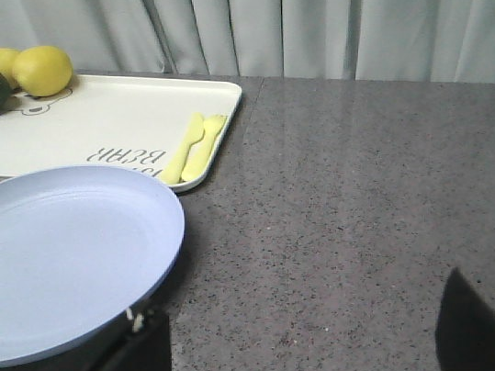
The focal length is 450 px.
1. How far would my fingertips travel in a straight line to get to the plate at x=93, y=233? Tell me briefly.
13.9 inches in a straight line.
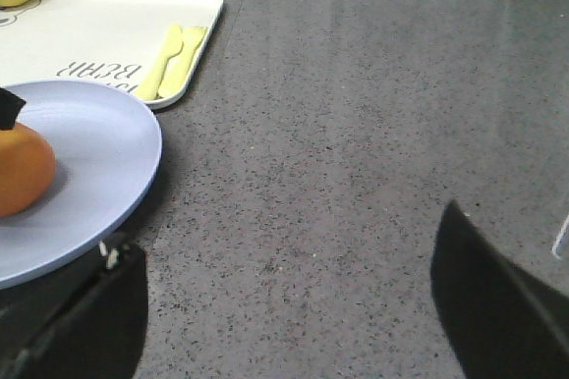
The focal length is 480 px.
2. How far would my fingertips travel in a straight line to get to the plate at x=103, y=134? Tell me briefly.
13.9 inches in a straight line.
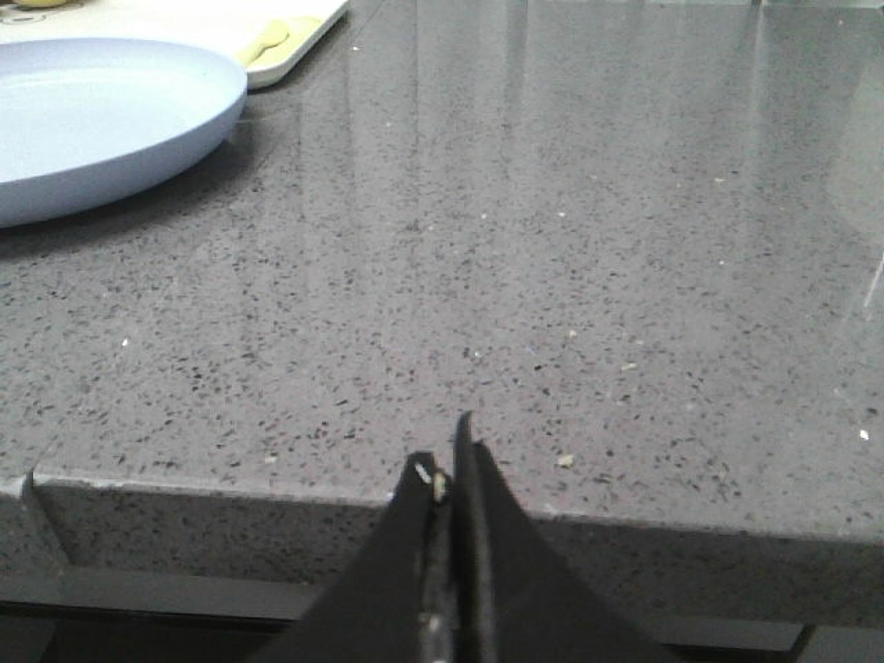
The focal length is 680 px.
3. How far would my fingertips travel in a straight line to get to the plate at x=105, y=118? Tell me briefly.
14.2 inches in a straight line.
